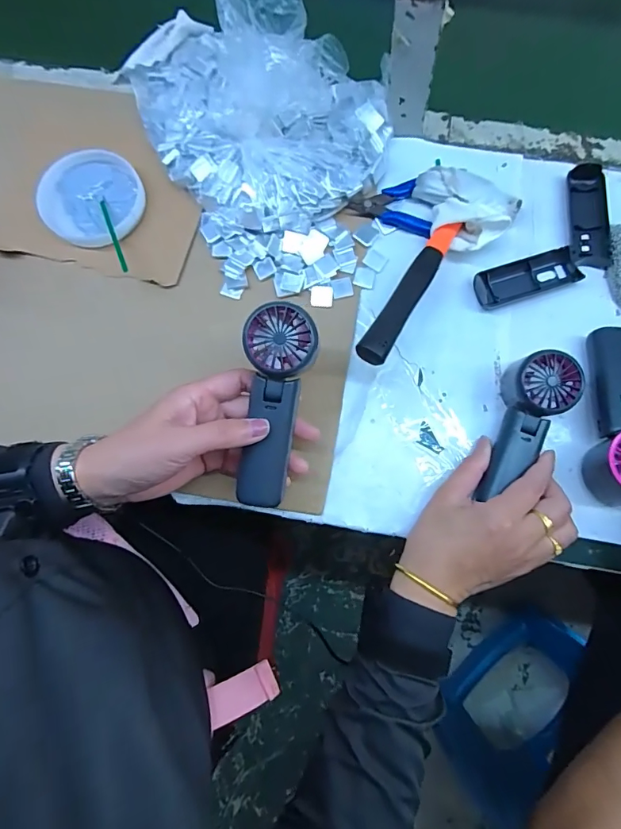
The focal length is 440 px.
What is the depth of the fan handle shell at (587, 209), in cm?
44.5
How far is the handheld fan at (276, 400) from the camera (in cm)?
33.9
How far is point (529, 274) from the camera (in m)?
0.43
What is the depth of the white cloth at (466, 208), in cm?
43.4
